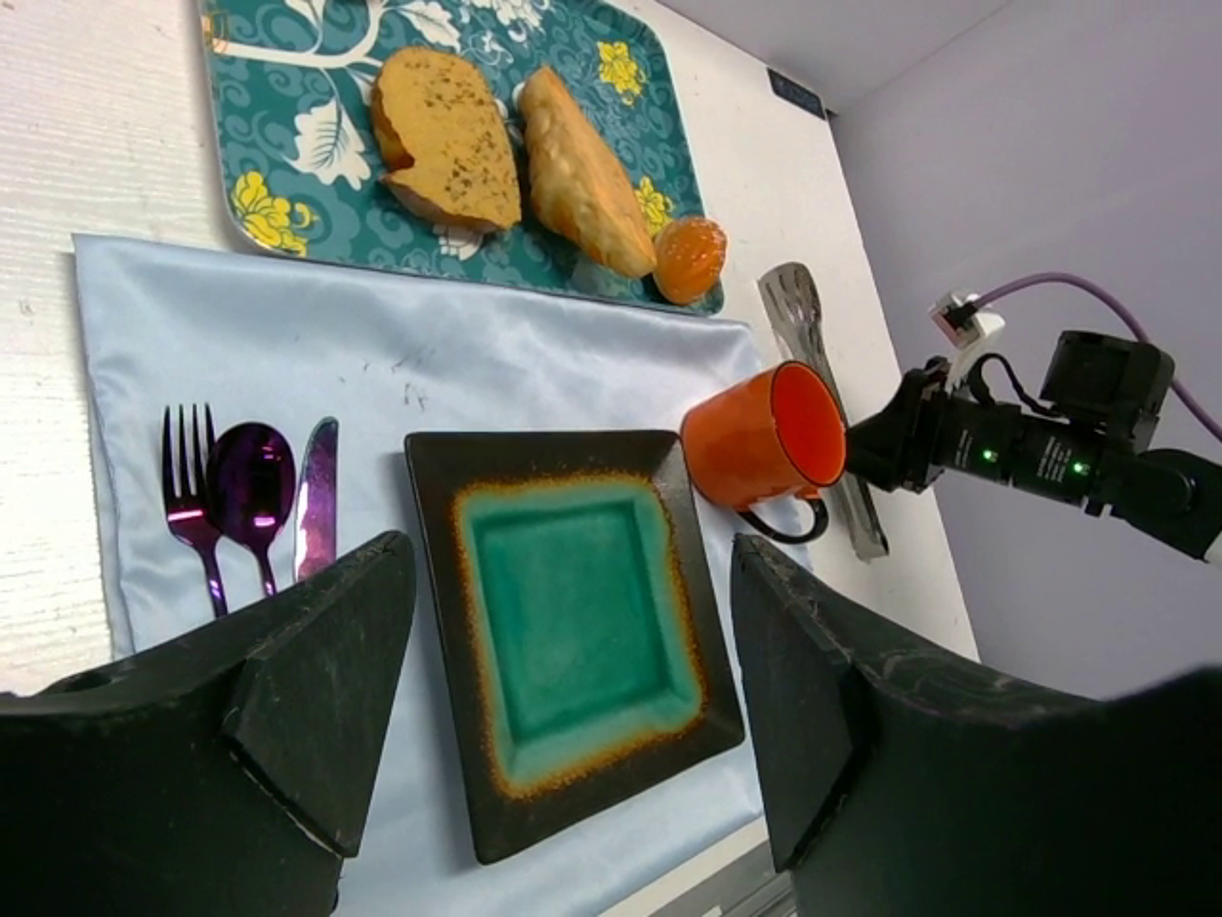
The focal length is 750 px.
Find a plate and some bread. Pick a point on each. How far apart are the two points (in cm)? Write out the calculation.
Plate: pixel (583, 644), depth ≈ 42.9 cm
Bread: pixel (440, 128), depth ≈ 43.0 cm
Gap in the image plane ≈ 30.8 cm
Depth gap = 43.0 − 42.9 = 0.1 cm
Straight-line distance = √(gap in the image plane² + depth gap²) = √(30.8² + 0.1²) = 30.8 cm
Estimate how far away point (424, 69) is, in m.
0.433
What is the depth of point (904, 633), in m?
0.095
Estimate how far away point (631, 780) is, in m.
0.414
